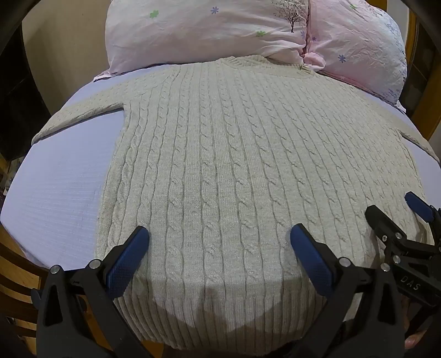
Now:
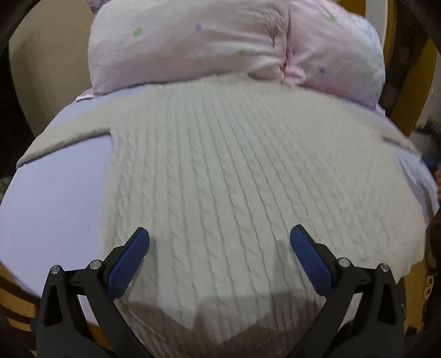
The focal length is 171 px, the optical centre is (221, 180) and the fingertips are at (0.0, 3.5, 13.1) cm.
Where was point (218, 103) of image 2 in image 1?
[233, 83]
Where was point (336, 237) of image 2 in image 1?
[343, 232]
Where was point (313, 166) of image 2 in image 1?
[326, 152]
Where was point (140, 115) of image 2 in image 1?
[155, 92]
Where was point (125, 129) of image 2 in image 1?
[139, 104]
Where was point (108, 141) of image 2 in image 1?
[121, 115]
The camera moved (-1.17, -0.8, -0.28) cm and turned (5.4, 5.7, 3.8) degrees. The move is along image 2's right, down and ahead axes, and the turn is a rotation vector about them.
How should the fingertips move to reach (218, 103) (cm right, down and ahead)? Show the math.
In image 1: (233, 83)
Lens distortion: too large to triangulate
Depth by eye ~ 29.7 cm
Right of the camera ~ -0.5 cm
Down from the camera ~ -14.3 cm
Offset = (right, down, depth) - fingertips = (-0.5, -14.3, 29.7) - (0.0, 3.5, 13.1) = (-0.5, -17.8, 16.6) cm
Would the fingertips close on that exact spot? no
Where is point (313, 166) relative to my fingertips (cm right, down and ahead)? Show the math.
In image 1: (326, 152)
Lens distortion: too large to triangulate
Depth by eye ~ 20.7 cm
Right of the camera ~ 12.5 cm
Down from the camera ~ -1.9 cm
Offset = (right, down, depth) - fingertips = (12.5, -1.9, 20.7) - (0.0, 3.5, 13.1) = (12.5, -5.4, 7.6) cm
Would the fingertips close on that exact spot? no
